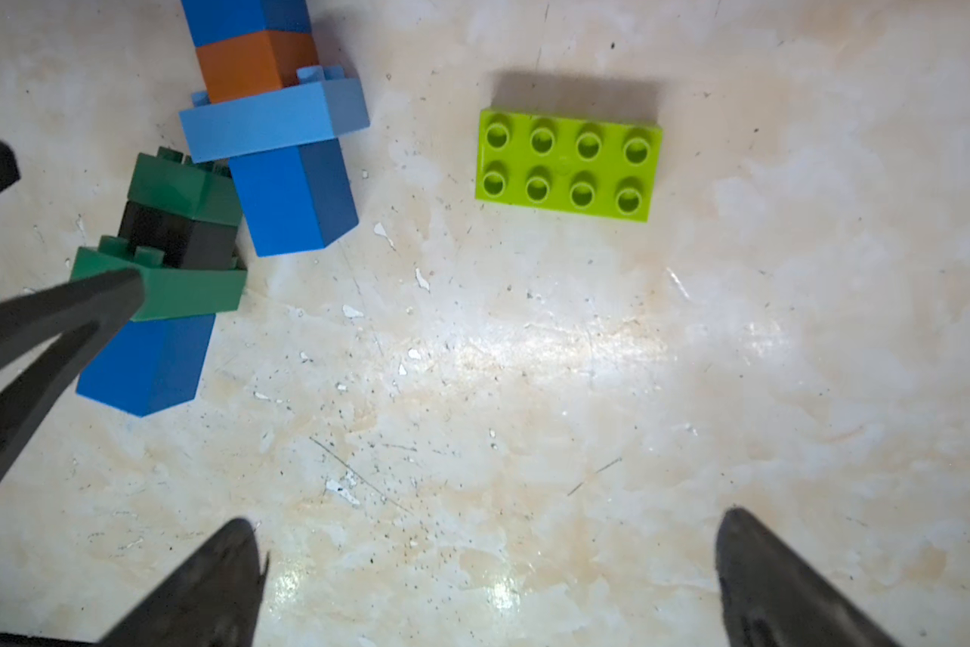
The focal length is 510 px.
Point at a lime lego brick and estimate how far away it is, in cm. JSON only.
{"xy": [549, 161], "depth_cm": 18.4}
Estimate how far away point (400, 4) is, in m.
0.20
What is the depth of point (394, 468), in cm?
26.8
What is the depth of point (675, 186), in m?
0.20
